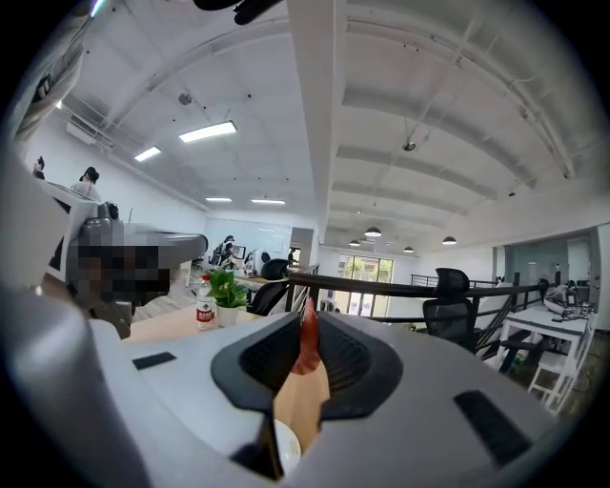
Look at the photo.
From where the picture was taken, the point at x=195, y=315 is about 0.54 metres away.
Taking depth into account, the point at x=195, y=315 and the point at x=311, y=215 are 5.43 metres apart.
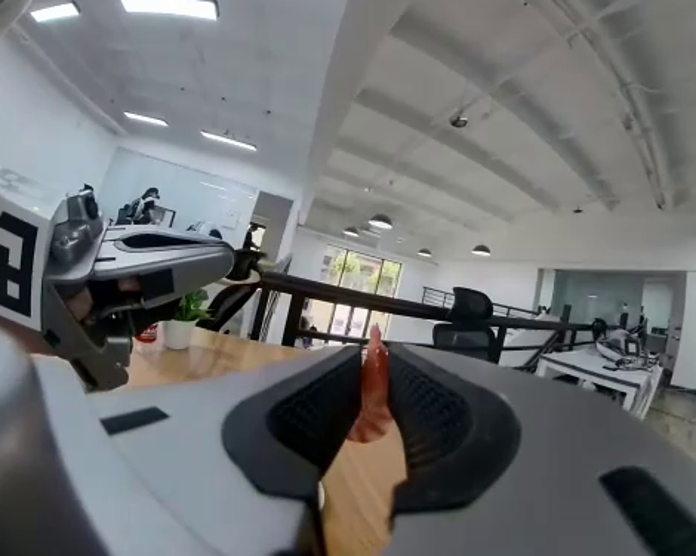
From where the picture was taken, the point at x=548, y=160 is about 2.58 metres away.
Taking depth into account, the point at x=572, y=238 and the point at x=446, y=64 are 4.57 metres apart.
